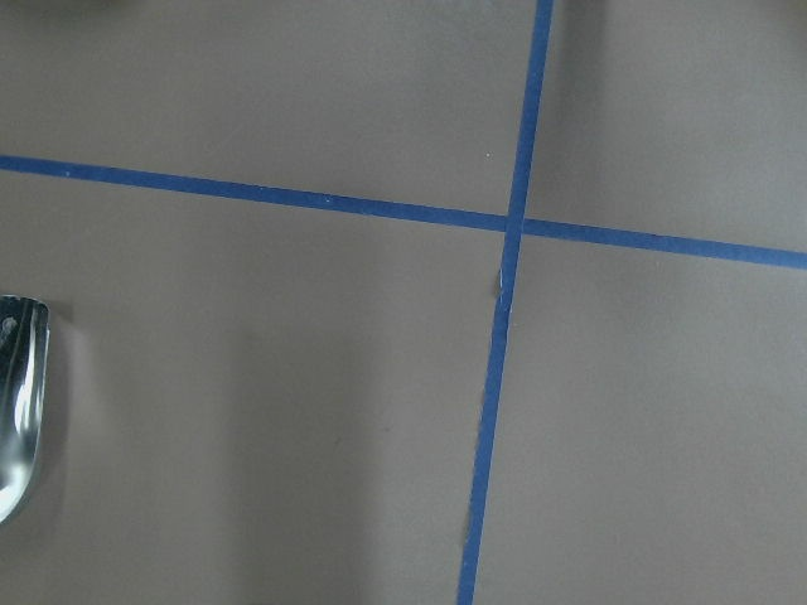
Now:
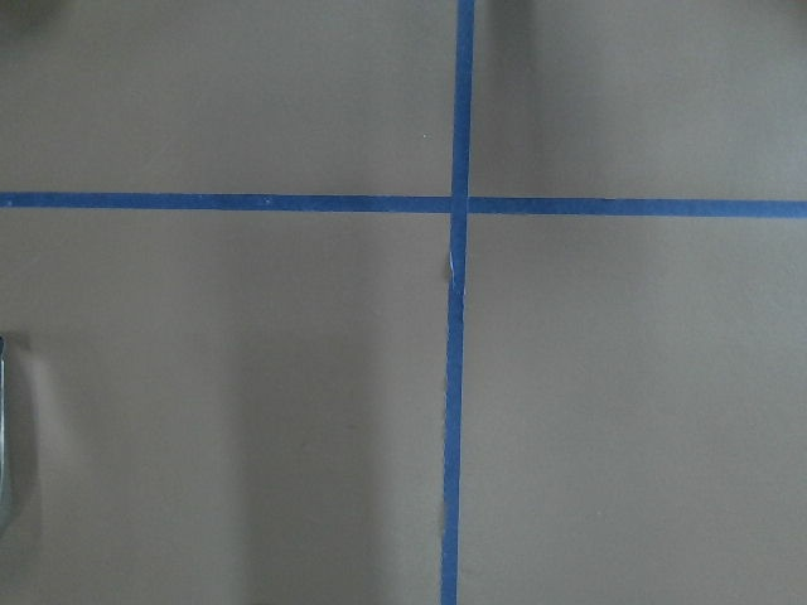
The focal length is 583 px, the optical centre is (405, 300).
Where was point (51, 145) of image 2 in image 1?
[116, 121]
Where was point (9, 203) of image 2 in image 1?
[67, 174]
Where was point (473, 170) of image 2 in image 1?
[531, 193]
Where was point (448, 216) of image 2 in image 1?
[502, 234]
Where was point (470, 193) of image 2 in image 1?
[526, 215]
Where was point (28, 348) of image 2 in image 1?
[70, 319]
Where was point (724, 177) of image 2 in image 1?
[769, 226]
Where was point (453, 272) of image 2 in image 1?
[501, 290]
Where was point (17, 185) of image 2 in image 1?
[77, 157]
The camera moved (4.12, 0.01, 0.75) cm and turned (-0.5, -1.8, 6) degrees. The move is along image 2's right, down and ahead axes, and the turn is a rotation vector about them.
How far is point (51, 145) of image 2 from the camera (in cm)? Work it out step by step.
Match in image 1: (116, 121)
Lens distortion: small
Corrected for the turn = (116, 121) rotated by (0.5, 1.8, -6) degrees = (121, 148)
Shift in x = 121 - 51 = 70 px
Pixels from centre = 121 - 405 = -284 px
Depth = (focal length × move right - pixels from centre × move ahead) / shift = (583 × 4.12 - (-284) × 0.75) / 70 = (2401.96 - (-213)) / 70 = 2614.96 / 70 = 37.4 cm
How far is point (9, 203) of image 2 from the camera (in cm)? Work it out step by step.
Match in image 1: (67, 174)
Lens distortion: small
Corrected for the turn = (67, 174) rotated by (0.5, 1.8, -6) degrees = (79, 205)
Shift in x = 79 - 9 = 70 px
Pixels from centre = 79 - 405 = -326 px
Depth = (focal length × move right - pixels from centre × move ahead) / shift = (583 × 4.12 - (-326) × 0.75) / 70 = (2401.96 - (-244.5)) / 70 = 2646.46 / 70 = 37.8 cm
